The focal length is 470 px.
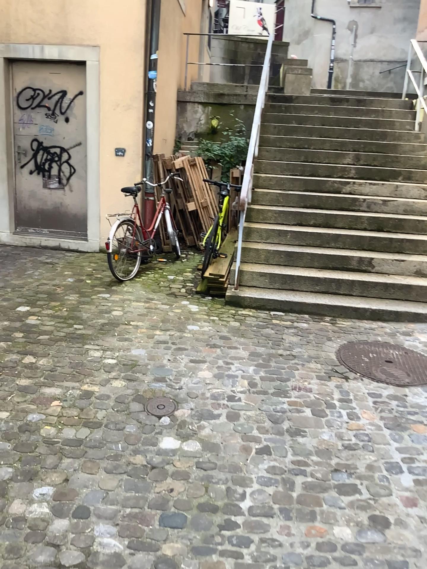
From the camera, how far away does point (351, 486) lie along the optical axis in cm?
214

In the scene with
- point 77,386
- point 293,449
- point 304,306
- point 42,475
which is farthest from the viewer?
point 304,306

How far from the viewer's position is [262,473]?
221cm

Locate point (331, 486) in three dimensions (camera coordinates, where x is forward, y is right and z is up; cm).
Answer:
(214, 54, -94)

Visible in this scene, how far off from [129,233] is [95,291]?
0.73m

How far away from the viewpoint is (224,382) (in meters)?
3.00

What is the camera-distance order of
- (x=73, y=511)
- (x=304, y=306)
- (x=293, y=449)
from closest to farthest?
1. (x=73, y=511)
2. (x=293, y=449)
3. (x=304, y=306)

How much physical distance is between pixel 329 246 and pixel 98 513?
12.1 ft

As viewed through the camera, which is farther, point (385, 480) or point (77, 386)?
point (77, 386)

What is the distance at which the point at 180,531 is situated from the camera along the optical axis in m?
1.88

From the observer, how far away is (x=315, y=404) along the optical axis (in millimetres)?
2811

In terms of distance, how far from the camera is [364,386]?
3.07m

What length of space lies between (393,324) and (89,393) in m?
2.68

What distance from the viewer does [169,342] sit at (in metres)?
3.53

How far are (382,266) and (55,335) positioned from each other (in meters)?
3.13

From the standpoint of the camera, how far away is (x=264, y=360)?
335cm

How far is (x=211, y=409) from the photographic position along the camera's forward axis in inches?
107

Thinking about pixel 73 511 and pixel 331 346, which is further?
pixel 331 346

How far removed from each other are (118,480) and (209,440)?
0.52 metres

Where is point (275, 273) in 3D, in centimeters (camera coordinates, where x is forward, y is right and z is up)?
(467, 62, 5)

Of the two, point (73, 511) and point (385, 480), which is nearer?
point (73, 511)

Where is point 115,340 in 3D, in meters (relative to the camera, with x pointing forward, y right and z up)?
(3.52, -0.72, -0.46)

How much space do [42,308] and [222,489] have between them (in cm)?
252
